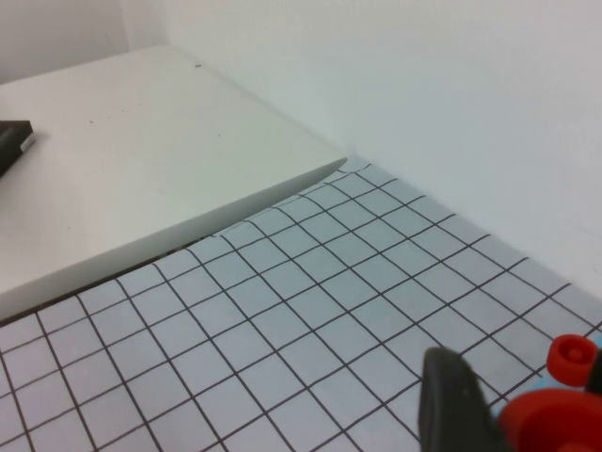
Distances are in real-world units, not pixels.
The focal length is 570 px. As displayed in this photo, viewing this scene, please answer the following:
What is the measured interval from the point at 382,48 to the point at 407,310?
0.29 metres

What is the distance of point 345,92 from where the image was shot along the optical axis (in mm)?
705

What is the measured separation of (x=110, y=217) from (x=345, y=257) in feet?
0.91

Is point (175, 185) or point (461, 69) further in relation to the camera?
point (175, 185)

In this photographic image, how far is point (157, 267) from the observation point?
22.47 inches

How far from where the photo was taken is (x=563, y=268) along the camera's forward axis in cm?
52.9

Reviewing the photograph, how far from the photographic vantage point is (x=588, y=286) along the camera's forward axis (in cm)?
51.3

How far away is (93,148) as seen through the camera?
781mm

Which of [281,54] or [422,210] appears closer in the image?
[422,210]

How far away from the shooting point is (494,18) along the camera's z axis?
49.1 cm

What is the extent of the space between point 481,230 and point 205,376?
12.60 inches

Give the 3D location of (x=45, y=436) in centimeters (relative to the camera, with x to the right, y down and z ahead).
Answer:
(-18.5, 15.2, 42.8)

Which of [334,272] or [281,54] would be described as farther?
[281,54]

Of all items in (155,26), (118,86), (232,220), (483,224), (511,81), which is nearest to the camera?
(511,81)

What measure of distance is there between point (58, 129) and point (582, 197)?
2.260ft

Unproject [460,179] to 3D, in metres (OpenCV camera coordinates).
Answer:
(0.175, -0.057, 0.598)

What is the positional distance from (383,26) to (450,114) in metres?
0.12

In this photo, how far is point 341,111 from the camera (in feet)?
2.38

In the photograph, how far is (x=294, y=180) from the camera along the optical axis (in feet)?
2.32

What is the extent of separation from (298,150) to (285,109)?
4.39 inches

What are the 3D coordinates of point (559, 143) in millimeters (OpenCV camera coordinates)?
(225, -76, 485)

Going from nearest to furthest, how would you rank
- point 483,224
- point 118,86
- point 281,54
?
1. point 483,224
2. point 281,54
3. point 118,86

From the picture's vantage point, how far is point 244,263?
22.31 inches
